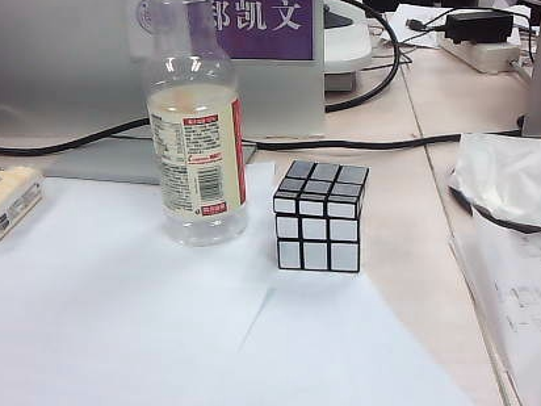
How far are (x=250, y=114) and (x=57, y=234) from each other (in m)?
0.235

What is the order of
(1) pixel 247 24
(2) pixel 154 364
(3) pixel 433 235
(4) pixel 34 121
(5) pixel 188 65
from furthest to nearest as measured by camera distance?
(4) pixel 34 121
(1) pixel 247 24
(3) pixel 433 235
(5) pixel 188 65
(2) pixel 154 364

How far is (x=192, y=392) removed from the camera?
0.330 meters

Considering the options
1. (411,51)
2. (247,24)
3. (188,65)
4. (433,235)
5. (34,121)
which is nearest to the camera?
(188,65)

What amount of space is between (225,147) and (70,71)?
27.7 centimetres

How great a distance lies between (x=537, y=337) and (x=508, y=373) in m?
0.037

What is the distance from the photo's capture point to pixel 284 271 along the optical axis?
0.422m

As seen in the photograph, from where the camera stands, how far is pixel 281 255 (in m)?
0.420

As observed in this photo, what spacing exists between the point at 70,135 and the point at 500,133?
1.499ft

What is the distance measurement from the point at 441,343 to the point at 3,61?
516mm

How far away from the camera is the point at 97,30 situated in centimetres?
59.7

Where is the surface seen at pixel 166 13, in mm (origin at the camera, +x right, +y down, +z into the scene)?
(-67, -122, 391)

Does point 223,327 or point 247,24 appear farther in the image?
point 247,24

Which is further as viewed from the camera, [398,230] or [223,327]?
[398,230]

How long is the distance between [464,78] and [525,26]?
212mm

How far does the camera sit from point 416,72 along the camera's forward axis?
0.807m

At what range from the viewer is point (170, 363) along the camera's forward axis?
0.351 m

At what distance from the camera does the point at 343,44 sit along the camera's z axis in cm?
75.1

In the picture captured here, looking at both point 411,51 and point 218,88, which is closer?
point 218,88

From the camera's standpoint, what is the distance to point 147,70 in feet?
1.380

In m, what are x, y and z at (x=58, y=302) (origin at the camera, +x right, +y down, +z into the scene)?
(-0.139, 0.065, 0.407)

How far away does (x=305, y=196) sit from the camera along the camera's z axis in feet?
1.306

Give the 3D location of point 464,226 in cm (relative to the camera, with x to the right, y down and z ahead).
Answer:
(15.3, 1.9, 46.2)
